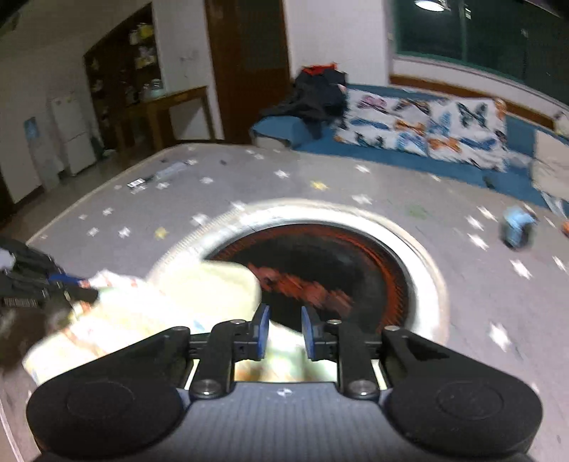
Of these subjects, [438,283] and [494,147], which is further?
[494,147]

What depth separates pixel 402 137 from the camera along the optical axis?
1448 millimetres

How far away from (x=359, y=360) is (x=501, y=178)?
1.767 m

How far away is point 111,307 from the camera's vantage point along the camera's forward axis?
208mm

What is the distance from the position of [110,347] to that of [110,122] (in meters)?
4.643

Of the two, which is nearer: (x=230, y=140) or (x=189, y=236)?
(x=189, y=236)

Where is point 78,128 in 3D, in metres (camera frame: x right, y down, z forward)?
(-3.354, -1.900, 2.996)

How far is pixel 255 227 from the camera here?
13.54 inches

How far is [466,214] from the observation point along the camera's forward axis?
0.325 m

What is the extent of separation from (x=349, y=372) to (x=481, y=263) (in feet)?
0.927

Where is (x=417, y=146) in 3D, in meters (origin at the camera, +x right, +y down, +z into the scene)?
(0.825, -0.616, 1.408)

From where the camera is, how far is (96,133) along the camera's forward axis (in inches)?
134.94

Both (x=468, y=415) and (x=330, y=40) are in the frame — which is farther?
(x=330, y=40)

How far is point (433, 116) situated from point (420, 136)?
18.3 centimetres

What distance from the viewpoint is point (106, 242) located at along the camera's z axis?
34.6cm

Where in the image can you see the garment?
[149, 313]

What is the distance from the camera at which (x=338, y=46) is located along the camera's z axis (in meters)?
1.580

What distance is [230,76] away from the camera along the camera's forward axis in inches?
88.09
